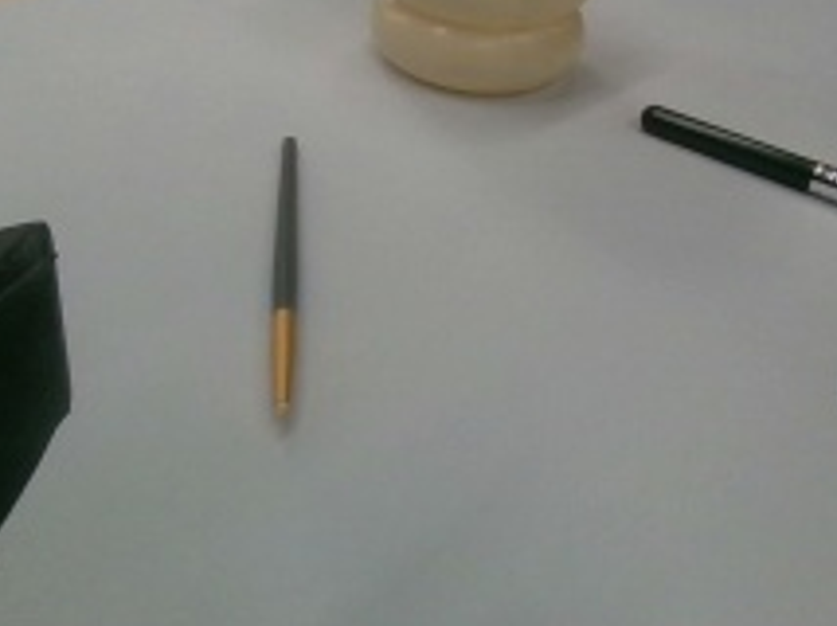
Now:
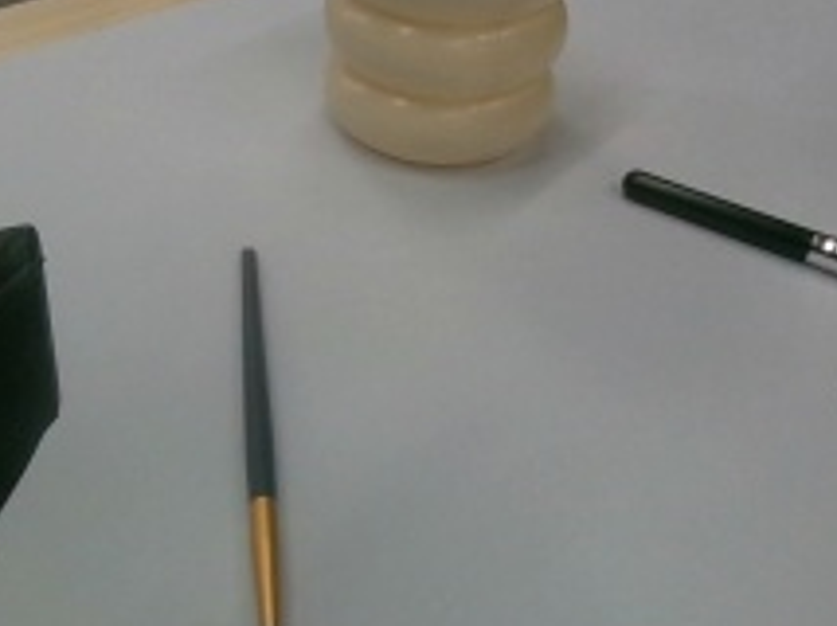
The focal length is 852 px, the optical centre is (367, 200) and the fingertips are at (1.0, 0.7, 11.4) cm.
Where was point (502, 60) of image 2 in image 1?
out of view
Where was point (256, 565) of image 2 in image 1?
[273, 354]
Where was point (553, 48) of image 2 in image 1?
out of view
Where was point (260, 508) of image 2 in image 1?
[281, 318]
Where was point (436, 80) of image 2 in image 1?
[474, 7]
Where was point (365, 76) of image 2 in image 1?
[410, 6]
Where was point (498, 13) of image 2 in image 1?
out of view
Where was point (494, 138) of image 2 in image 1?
[525, 70]
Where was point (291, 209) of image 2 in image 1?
[333, 123]
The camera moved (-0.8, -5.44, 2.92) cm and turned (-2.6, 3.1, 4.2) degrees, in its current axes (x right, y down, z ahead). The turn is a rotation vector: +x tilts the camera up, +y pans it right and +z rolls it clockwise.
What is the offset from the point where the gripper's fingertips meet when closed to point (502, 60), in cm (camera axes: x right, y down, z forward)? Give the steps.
In image 1: out of view, so can't triangulate
Estimated depth ≈ 32.9 cm
Right of the camera = (x - centre x) · depth / focal length = (502 - 367) · 32.9 / 852 = 5.2 cm
Down from the camera = (y - centre y) · depth / focal length = (60 - 200) · 32.9 / 852 = -5.4 cm
Offset = (right, down, depth) - fingertips = (5.2, -5.4, 32.9) - (1.0, 0.7, 11.4) = (4.2, -6.1, 21.5) cm
Would the fingertips close on that exact spot? no
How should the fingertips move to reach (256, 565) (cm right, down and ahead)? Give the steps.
In image 1: (273, 354)
Lens distortion: small
Corrected for the turn = (273, 354) rotated by (2.6, -3.1, -4.2) degrees = (237, 323)
Shift in y = 323 - 565 = -242 px
Pixels from centre = 323 - 200 = 123 px
Depth = (focal length · move down - pixels from centre · move ahead) / shift = (852 · (-5.44) - 123 · 2.92) / (-242) = (-4634.88 - 359.16) / (-242) = -4994.04 / (-242) = 20.6 cm
Right of the camera = (x - centre x) · depth / focal length = (256 - 367) · 20.6 / 852 = -2.7 cm
Down from the camera = (y - centre y) · depth / focal length = (565 - 200) · 20.6 / 852 = 8.8 cm
Offset = (right, down, depth) - fingertips = (-2.7, 8.8, 20.6) - (1.0, 0.7, 11.4) = (-3.7, 8.1, 9.2) cm
Would the fingertips close on that exact spot? no
